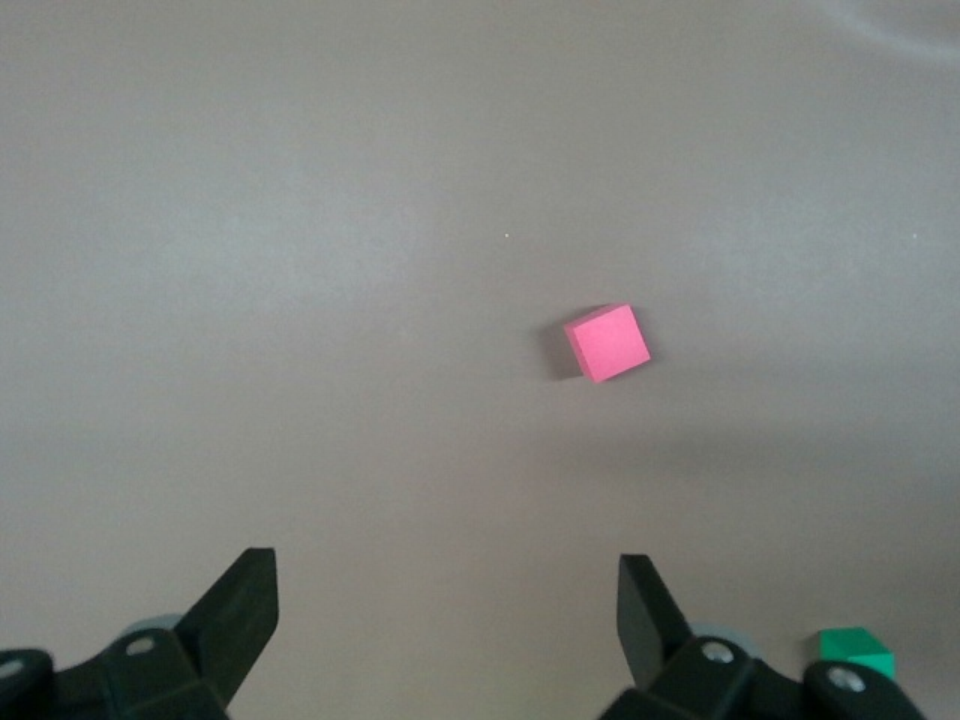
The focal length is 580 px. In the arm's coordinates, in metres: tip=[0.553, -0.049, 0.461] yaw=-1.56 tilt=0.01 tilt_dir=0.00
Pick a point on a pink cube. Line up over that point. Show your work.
Pink cube: at (608, 342)
Where the gripper would land: (475, 391)
Error right in the picture ~ 0.131 m
Error up in the picture ~ 0.053 m
Picture right, in the arm's axes = (cos(yaw), sin(yaw)) = (cos(-1.56), sin(-1.56)) = (0.011, -1.000)
Picture up, in the arm's axes = (-sin(yaw), cos(yaw)) = (1.000, 0.011)
Move = error right * picture right + error up * picture up = 0.131 * (0.011, -1.000) + 0.053 * (1.000, 0.011) = (0.054, -0.130) m
Target = tip + move = (0.553, -0.049) + (0.054, -0.130) = (0.607, -0.179) m
Distance to move = sqrt(0.054**2 + (-0.130)**2) = 0.141 m
Lined up to begin with (within 0.02 m)? 0.141 >= 0.02, so no
